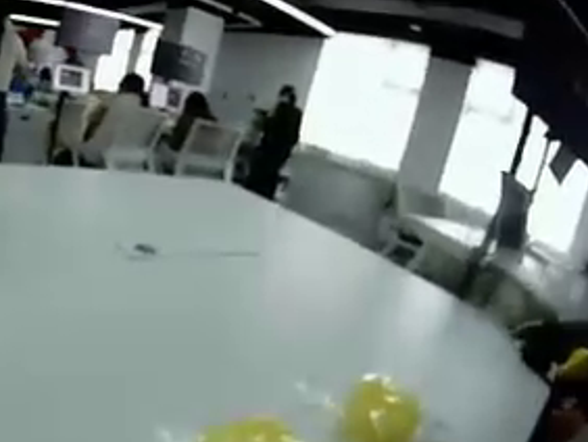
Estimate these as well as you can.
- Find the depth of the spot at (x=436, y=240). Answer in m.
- 2.399 m.
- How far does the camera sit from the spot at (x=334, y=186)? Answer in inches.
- 72.7 in.
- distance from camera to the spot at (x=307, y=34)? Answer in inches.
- 238.7 in.
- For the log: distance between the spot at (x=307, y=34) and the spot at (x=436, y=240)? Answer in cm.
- 463.4 cm.
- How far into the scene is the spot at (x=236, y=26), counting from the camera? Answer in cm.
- 665.7 cm.
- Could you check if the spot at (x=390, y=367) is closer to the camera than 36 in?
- Yes.
